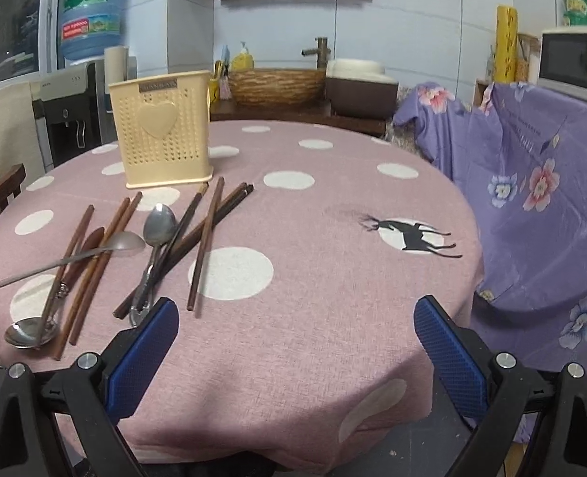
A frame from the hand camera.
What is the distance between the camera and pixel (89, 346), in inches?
Depth: 6 inches.
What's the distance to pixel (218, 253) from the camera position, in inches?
10 inches, roughly.
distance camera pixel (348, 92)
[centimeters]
Approximately 79 centimeters.
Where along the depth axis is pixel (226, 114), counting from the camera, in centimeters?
Its depth is about 91 centimeters.
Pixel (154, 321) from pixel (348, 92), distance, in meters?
My estimate is 0.86 meters.
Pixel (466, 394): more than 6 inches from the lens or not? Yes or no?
no
